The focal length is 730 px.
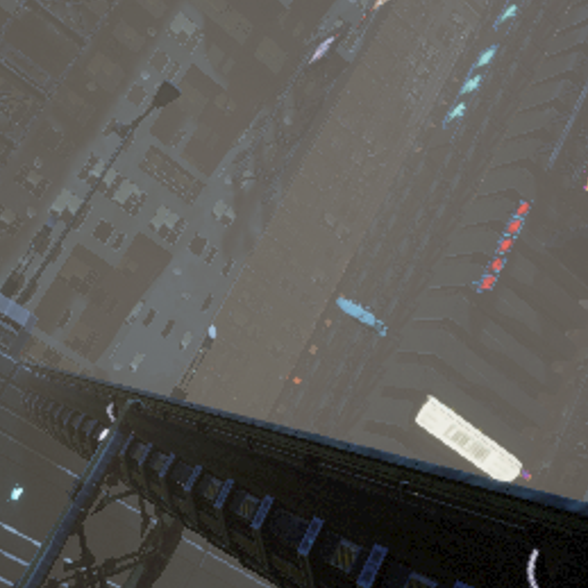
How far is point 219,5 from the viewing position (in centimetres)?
5090

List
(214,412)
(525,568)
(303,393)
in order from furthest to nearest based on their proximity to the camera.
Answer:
(303,393), (214,412), (525,568)

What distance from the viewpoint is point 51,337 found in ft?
143

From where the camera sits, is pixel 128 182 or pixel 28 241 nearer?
pixel 28 241

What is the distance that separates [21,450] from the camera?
2911cm

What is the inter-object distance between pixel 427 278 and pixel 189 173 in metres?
22.3

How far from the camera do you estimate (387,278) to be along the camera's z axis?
62335 mm

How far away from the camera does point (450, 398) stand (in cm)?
5649

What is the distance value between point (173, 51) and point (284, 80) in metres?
8.72

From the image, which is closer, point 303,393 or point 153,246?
point 153,246

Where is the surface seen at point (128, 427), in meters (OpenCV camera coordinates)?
(-4.26, 3.40, 17.92)

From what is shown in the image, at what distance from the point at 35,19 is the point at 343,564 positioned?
138 ft

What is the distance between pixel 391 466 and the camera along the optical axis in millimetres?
9216

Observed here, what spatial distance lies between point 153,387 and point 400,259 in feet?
94.6

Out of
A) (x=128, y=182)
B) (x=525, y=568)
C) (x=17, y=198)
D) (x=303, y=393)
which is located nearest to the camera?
(x=525, y=568)

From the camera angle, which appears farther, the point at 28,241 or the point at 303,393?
the point at 303,393

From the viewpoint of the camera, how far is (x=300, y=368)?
209 ft

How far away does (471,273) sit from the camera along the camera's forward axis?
2287 inches

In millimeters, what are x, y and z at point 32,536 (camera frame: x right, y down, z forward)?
(-11249, 10447, 29618)

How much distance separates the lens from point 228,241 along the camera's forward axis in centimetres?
5042

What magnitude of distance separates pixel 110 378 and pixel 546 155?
39.2 meters

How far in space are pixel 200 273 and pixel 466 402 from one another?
2253 centimetres

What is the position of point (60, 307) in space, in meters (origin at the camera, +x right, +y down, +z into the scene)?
(-15.40, 0.91, 45.52)
